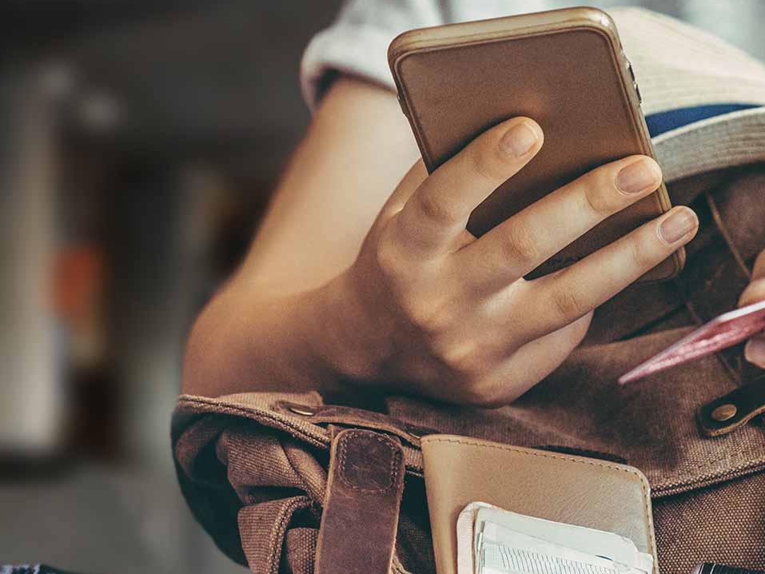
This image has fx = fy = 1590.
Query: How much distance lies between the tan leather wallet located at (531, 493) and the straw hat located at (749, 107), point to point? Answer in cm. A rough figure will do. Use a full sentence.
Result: The distance of the tan leather wallet located at (531, 493) from the straw hat located at (749, 107) is about 18 centimetres.
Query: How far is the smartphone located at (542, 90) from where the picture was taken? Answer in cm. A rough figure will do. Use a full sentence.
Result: The smartphone located at (542, 90) is at a depth of 56 centimetres.
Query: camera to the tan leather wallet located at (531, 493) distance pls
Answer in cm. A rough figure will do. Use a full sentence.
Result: Seen from the camera, the tan leather wallet located at (531, 493) lies at a depth of 59 centimetres.
